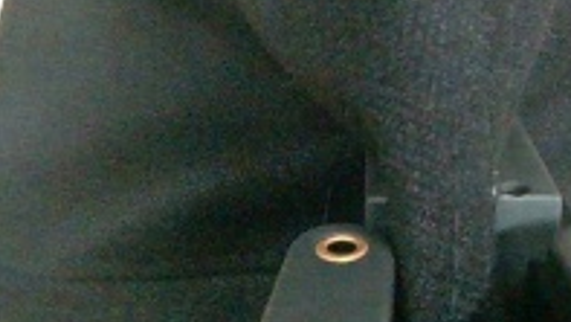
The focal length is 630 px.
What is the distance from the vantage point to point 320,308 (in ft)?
0.220

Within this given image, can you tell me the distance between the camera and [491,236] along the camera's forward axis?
7.8 cm

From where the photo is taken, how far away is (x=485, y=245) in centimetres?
7.7

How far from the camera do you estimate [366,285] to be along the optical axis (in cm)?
7.0
